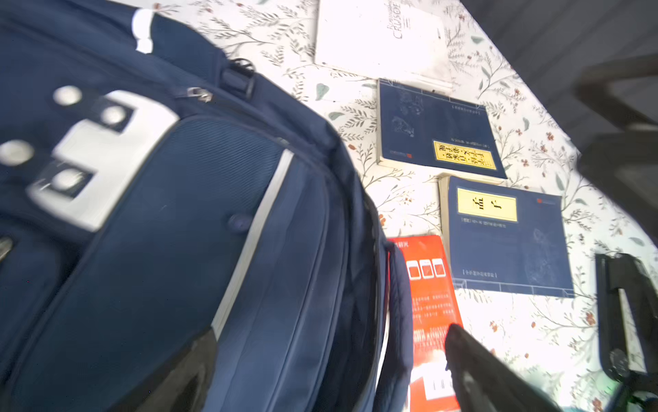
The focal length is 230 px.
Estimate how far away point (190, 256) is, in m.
0.175
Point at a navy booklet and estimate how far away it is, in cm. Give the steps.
Location: (501, 225)
Edges: (501, 291), (510, 188)
Size in pixels = √((510 - 501)² + (291 - 188)²) = 103 px
Actual size ≈ 13.1 cm
Depth = focal length · actual size / size in pixels = 230 · 13.1 / 103 = 29.3 cm
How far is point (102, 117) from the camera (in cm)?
19.4
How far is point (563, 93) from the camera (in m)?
0.443
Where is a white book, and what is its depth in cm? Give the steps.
Location: (380, 39)
Edges: (318, 24), (447, 53)
Size in pixels = √((447 - 318)² + (53 - 24)²) = 132 px
Actual size ≈ 21.5 cm
Depth = focal length · actual size / size in pixels = 230 · 21.5 / 132 = 37.5 cm
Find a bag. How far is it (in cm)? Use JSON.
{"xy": [204, 281], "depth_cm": 17.3}
